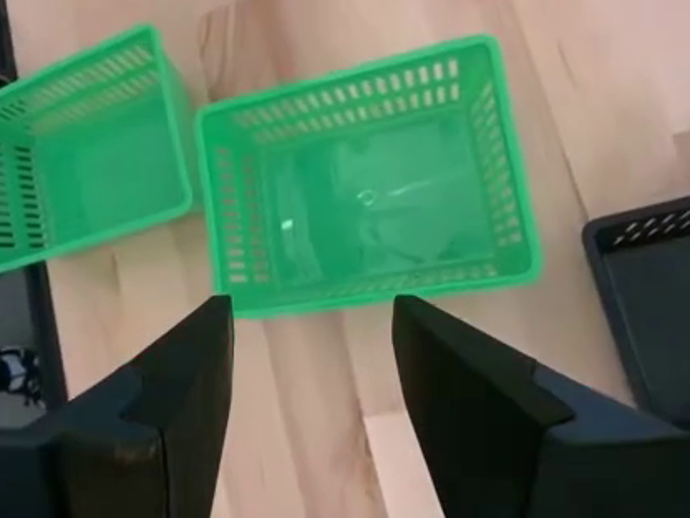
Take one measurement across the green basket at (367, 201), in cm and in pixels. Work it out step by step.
Physical size ≈ 15.0 cm
Edge pixels: (208, 219), (521, 155)
Size in pixels = √((521 − 208)² + (219 − 155)²) = 319 px
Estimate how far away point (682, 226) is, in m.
0.241
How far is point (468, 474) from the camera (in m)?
0.077
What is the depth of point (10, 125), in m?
0.359
